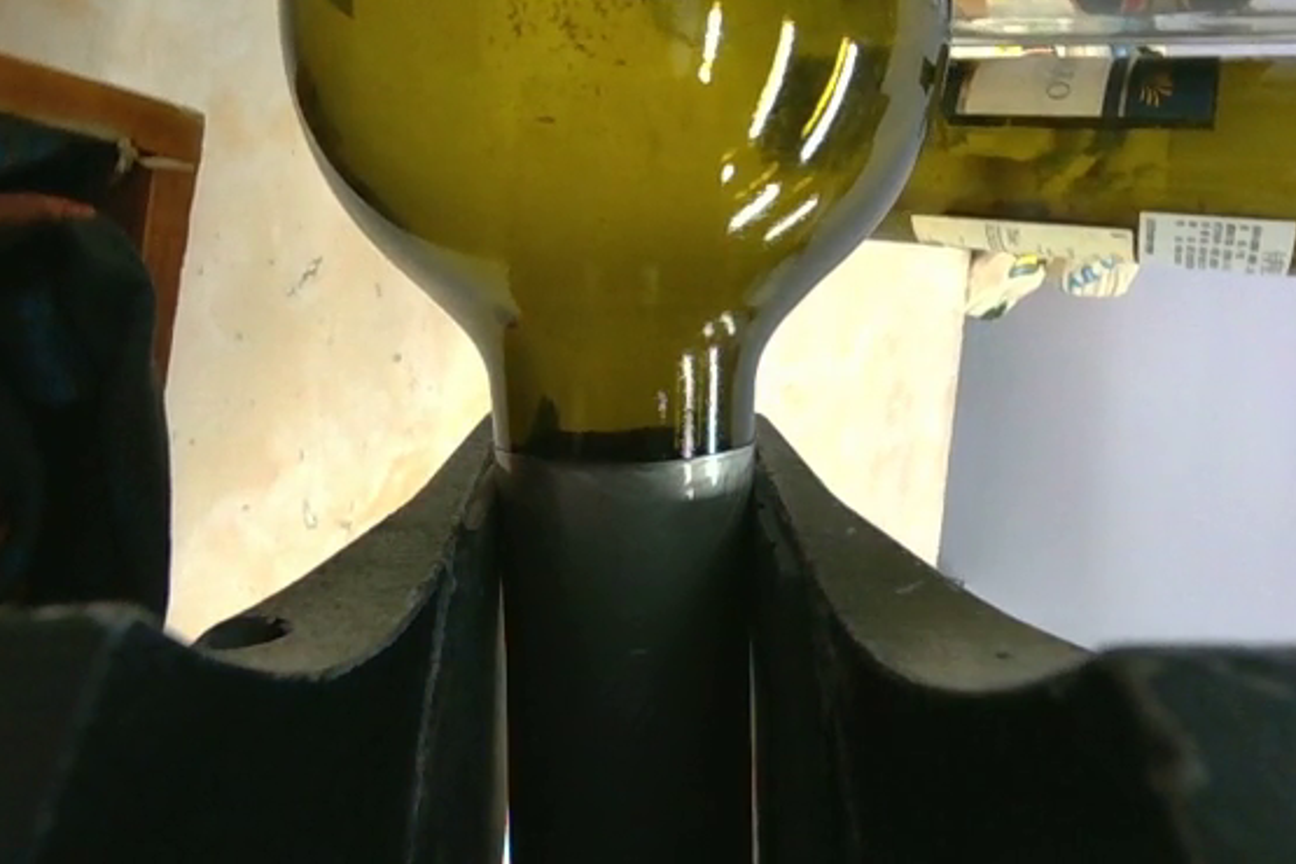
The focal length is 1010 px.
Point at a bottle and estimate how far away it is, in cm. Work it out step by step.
Pixel: (1241, 164)
Opposite edges: (1240, 271), (1243, 59)
Span in pixels = √((1243 − 1240)² + (271 − 59)²) = 212 px
Real span ≈ 7.1 cm
Distance from the camera = focal length × real span ÷ span in pixels = 1010 × 7.1 ÷ 212 = 33.8 cm
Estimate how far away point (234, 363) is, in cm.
19.5
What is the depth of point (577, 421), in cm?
10.2
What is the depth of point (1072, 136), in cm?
35.1
